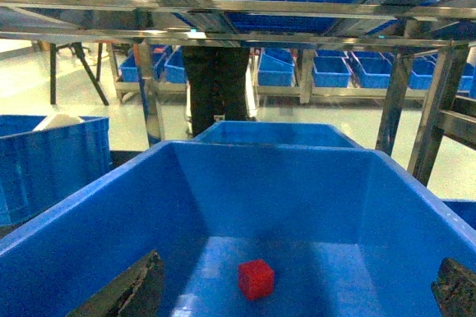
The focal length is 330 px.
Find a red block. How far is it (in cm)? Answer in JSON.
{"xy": [255, 273], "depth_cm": 42.9}
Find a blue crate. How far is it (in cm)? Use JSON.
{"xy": [46, 164], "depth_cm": 68.7}
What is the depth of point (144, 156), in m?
0.44
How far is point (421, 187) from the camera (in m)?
0.36
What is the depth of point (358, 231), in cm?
56.4
